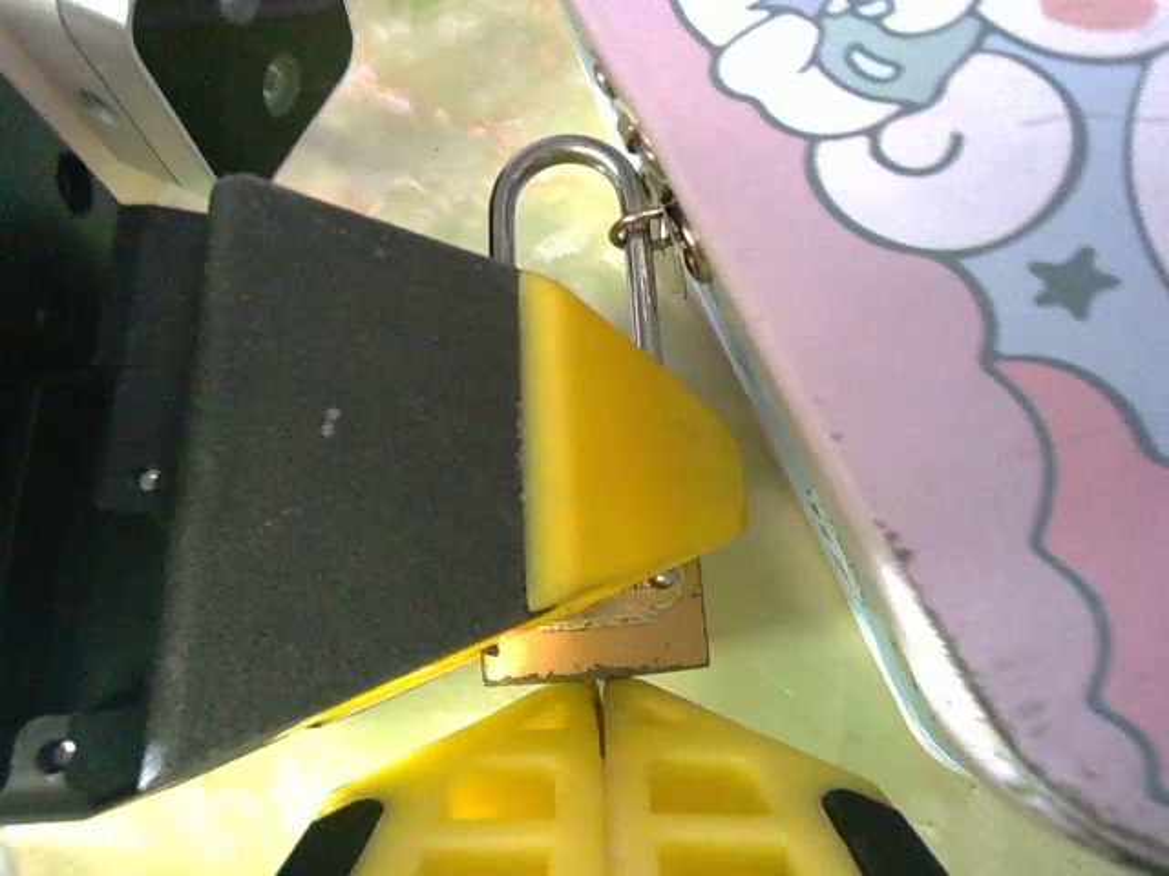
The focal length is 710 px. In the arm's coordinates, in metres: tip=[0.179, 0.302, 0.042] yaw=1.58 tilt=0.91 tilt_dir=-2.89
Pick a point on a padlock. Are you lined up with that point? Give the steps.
Padlock: pixel (603, 643)
Where the gripper would land, going straight down: (603, 717)
Offset right in the image ≈ 0.002 m
Offset up in the image ≈ 0.009 m
Image right, in the arm's axes = (cos(yaw), sin(yaw)) = (cos(1.58), sin(1.58)) = (-0.009, 1.000)
Image up, in the arm's axes = (-sin(yaw), cos(yaw)) = (-1.000, -0.009)
Move = offset right * image right + offset up * image up = 0.002 * (-0.009, 1.000) + 0.009 * (-1.000, -0.009) = (-0.009, 0.002) m
Goal = tip + move = (0.179, 0.302) + (-0.009, 0.002) = (0.170, 0.304) m
Length of the move = sqrt((-0.009)^2 + 0.002^2) = 0.009 m
Lined up (within 0.02 m)? 0.009 < 0.02, so yes
